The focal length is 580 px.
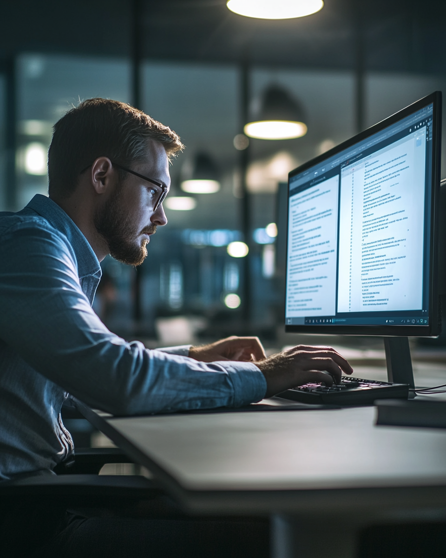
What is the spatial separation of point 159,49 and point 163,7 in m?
0.36

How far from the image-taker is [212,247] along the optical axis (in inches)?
231

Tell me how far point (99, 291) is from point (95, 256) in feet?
13.2

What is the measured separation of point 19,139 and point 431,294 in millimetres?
4850

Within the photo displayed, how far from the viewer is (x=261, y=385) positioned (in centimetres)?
91

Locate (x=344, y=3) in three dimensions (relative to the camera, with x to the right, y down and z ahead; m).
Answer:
(1.07, -2.41, 5.11)

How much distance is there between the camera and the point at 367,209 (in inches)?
44.3

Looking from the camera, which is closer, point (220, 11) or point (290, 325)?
point (290, 325)

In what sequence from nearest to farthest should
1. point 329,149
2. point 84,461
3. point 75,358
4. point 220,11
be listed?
point 75,358, point 84,461, point 329,149, point 220,11

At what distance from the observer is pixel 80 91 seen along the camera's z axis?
514cm

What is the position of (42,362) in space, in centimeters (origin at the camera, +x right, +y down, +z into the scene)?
(-25, 12, 82)

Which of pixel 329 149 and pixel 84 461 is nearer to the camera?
pixel 84 461

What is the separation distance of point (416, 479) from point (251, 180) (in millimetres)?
5236

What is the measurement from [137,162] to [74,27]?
4.31m

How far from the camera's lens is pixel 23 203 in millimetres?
5191

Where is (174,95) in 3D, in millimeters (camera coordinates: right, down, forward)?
(-442, -1687, 5371)

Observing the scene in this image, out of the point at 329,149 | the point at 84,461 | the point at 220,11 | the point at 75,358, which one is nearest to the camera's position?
the point at 75,358

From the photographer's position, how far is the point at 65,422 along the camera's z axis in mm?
2305

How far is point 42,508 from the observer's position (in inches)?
31.7

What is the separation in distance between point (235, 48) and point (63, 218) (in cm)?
477

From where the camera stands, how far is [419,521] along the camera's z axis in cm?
106

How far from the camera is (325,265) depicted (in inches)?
50.3

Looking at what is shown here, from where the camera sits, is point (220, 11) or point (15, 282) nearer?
point (15, 282)
